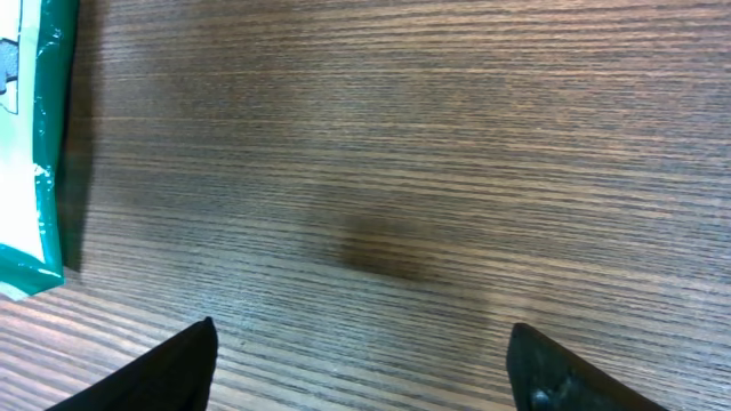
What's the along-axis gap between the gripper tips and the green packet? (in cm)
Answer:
Roughly 6.3 centimetres
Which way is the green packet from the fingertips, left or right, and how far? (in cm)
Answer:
Left 10.8 centimetres
